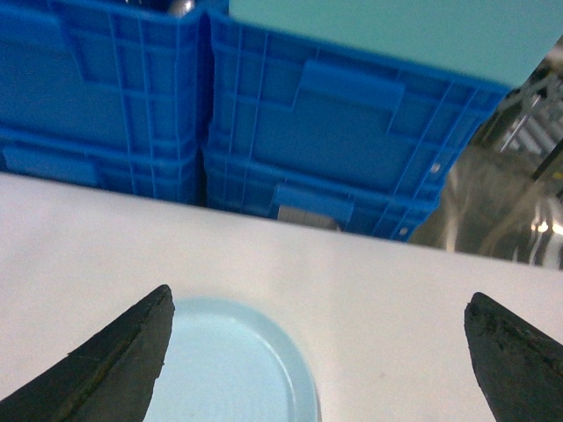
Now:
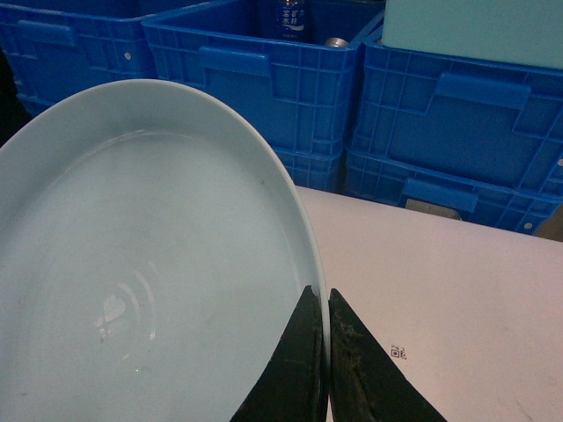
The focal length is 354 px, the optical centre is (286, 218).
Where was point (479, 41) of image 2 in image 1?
[348, 25]
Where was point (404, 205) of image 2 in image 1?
[275, 215]
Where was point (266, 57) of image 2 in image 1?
[58, 23]
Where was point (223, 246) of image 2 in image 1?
out of view
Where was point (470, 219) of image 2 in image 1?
[346, 228]
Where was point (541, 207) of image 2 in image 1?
[415, 212]
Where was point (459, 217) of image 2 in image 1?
[336, 226]
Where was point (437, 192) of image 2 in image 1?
[311, 200]
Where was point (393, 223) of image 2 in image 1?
[260, 243]
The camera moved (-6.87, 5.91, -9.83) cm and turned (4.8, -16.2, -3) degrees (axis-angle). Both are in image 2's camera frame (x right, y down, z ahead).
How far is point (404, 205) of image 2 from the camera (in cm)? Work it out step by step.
Match in image 1: (275, 215)
Lens distortion: small
With the camera's turn undone = (275, 215) rotated by (-4.8, 16.2, 3) degrees = (377, 247)
Parallax in y = 247 - 205 = 42 px
Pixels from centre = 247 - 218 = 29 px
Depth = (focal length · move down - pixels from centre · move ahead) / parallax = (354 · 5.91 - 29 · (-9.83)) / 42 = (2092.14 - (-285.07)) / 42 = 2377.21 / 42 = 56.6 cm
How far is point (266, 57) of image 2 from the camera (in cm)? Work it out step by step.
Match in image 1: (58, 23)
Lens distortion: small
With the camera's turn undone = (58, 23) rotated by (-4.8, 16.2, 3) degrees = (194, 73)
Parallax in x = 194 - 266 = -72 px
Pixels from centre = 194 - 286 = -92 px
Depth = (focal length · move right - pixels from centre · move ahead) / parallax = (354 · (-6.87) - (-92) · (-9.83)) / (-72) = (-2431.98 - 904.36) / (-72) = -3336.34 / (-72) = 46.3 cm
